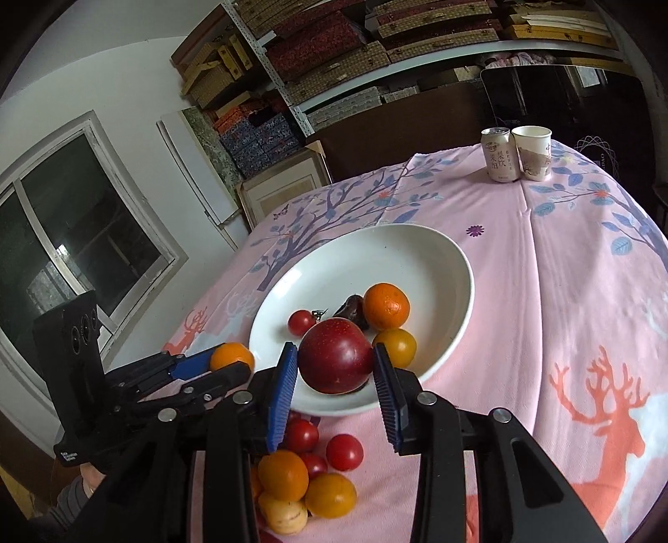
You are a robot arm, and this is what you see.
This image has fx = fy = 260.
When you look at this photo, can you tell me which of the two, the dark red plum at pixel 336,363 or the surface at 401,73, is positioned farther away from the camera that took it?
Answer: surface at 401,73
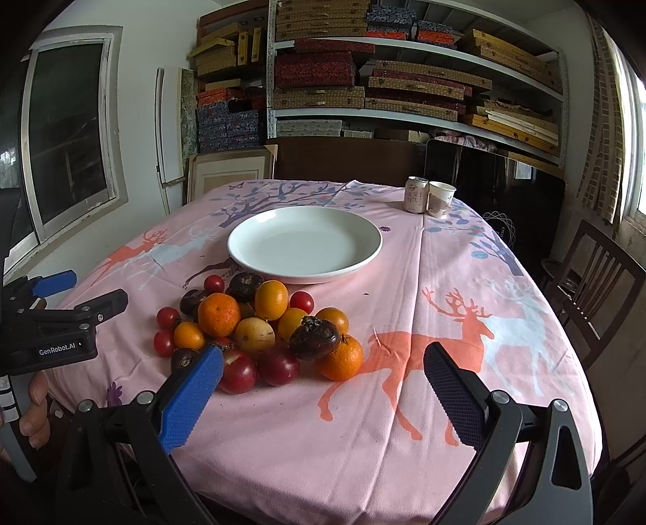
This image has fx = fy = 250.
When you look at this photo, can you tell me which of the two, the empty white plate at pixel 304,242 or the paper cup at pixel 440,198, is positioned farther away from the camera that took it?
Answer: paper cup
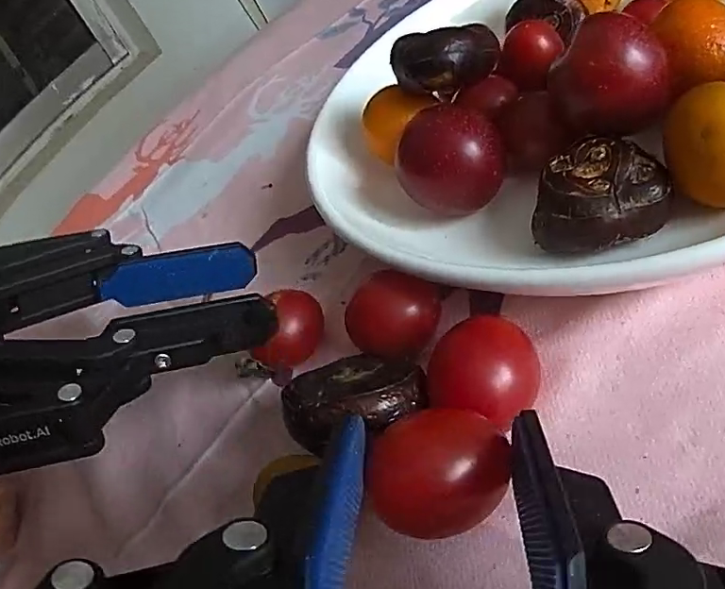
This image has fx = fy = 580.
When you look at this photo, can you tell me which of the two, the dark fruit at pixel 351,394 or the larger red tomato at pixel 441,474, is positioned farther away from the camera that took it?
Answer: dark fruit
